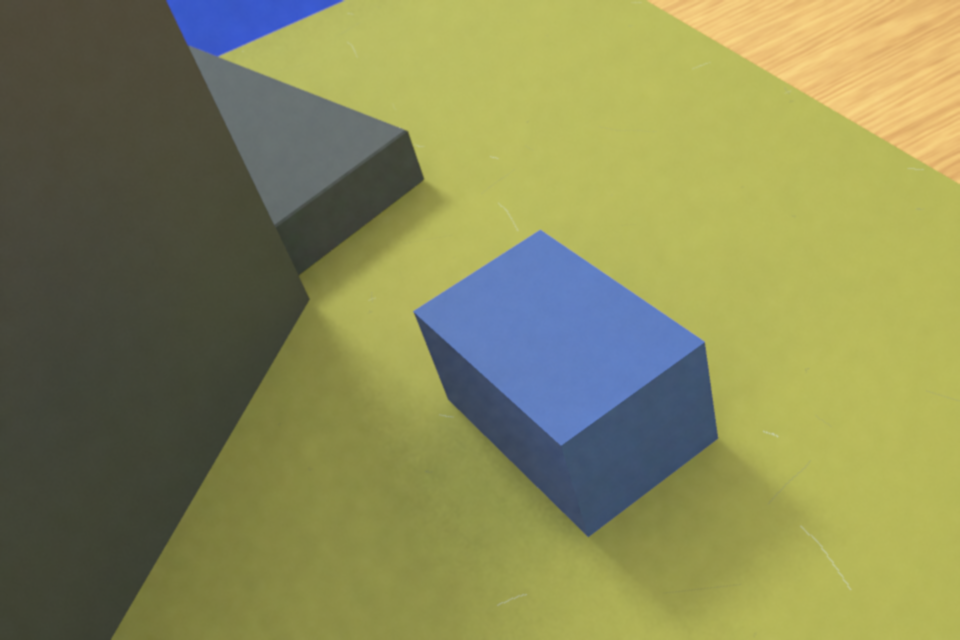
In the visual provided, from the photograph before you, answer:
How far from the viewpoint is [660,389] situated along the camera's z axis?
0.27m

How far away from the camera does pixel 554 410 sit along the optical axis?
0.869ft

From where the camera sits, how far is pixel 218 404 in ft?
1.11

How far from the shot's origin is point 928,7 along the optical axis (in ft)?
5.96

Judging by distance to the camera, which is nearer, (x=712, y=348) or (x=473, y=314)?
(x=473, y=314)

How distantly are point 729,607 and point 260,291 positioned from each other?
0.622 feet

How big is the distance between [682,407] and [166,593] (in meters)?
0.16

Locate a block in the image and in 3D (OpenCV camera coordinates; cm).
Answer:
(571, 377), at (2.4, 1.5, 27.2)

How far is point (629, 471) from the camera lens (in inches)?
10.95

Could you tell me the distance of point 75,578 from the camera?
0.28 meters

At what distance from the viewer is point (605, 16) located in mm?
491

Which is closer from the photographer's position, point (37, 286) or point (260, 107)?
point (37, 286)

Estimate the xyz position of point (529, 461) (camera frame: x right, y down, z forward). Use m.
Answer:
(0.014, 0.040, 0.290)

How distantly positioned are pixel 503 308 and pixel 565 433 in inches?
2.08

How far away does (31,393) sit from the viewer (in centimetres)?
26.6

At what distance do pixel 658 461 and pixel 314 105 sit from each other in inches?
9.40

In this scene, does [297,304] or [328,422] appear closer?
[328,422]

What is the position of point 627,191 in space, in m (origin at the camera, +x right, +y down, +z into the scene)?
(0.055, -0.048, 0.389)
